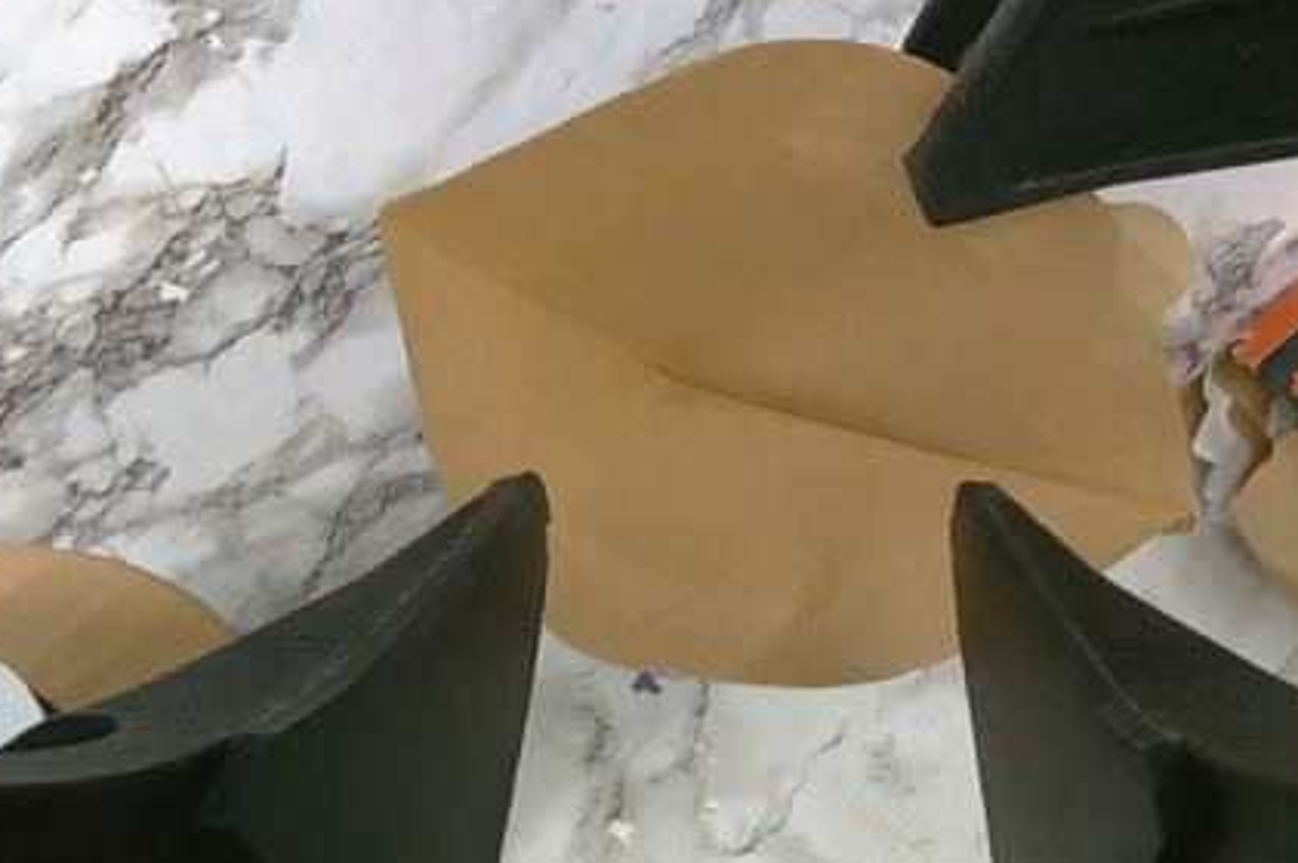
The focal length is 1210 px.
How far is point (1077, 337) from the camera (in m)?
0.192
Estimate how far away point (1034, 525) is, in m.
0.125
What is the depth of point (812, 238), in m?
0.188
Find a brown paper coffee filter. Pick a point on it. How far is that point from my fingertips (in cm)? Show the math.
Where the fingertips would meet: at (747, 507), depth ≈ 14.9 cm
Brown paper coffee filter: at (692, 309), depth ≈ 18.8 cm
Forward = object depth − fingertip depth = 18.8 − 14.9 = 3.9 cm
Right of the fingertips ≈ -1.0 cm
Down from the fingertips ≈ -2.6 cm
Distance = √(forward² + right² + down²) = √(3.9² + (-1.0)² + (-2.6)²) = 4.8 cm
